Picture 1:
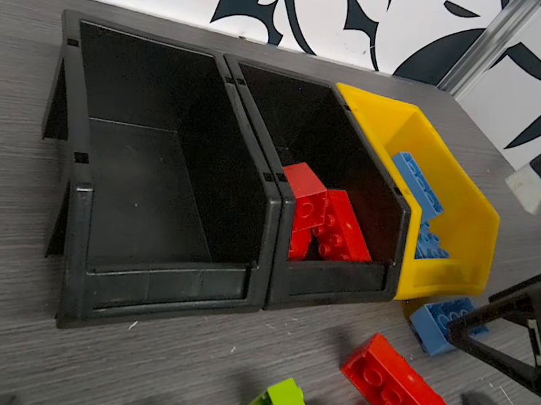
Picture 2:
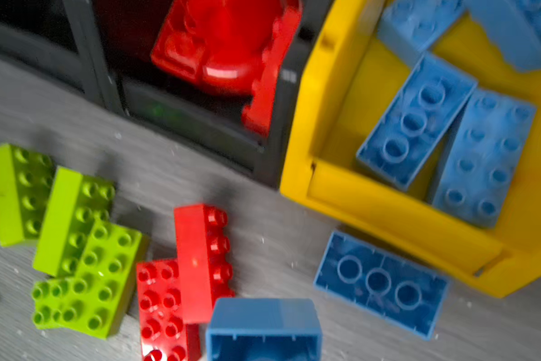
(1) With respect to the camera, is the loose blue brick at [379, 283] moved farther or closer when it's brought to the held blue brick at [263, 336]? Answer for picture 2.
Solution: Closer.
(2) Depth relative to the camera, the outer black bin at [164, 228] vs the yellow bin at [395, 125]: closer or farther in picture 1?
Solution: Closer.
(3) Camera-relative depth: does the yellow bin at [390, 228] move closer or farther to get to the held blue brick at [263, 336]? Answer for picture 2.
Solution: Closer.
